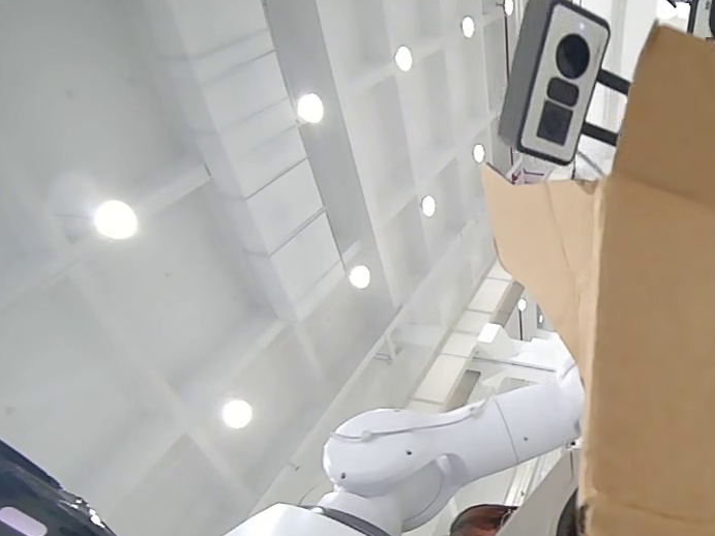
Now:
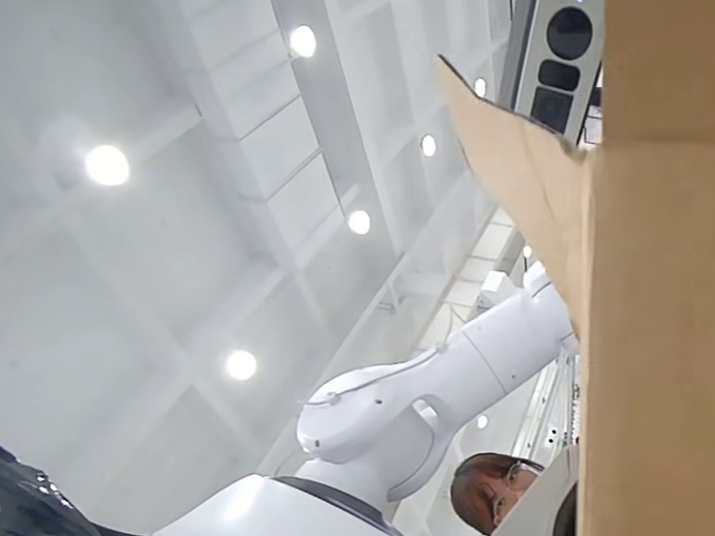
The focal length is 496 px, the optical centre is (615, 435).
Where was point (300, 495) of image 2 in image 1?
[329, 521]
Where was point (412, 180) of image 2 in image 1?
[412, 237]
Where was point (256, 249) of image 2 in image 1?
[257, 302]
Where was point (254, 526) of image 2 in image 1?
out of view
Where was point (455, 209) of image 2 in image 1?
[452, 264]
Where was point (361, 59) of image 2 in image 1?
[366, 125]
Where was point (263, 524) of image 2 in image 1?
out of view
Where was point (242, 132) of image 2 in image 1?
[249, 191]
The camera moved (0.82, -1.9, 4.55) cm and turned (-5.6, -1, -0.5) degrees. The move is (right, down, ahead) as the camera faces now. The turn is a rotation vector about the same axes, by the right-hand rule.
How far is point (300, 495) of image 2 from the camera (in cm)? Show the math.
In image 1: (329, 521)
Lens distortion: too large to triangulate
Depth ≈ 40.6 cm
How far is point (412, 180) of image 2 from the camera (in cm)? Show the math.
In image 1: (412, 237)
Lens distortion: small
Corrected for the turn = (412, 237) rotated by (5.6, 1, 0.5) degrees = (415, 178)
Disparity in x = 415 - 412 = 3 px, too small to triangulate
Depth ≈ 503.6 cm
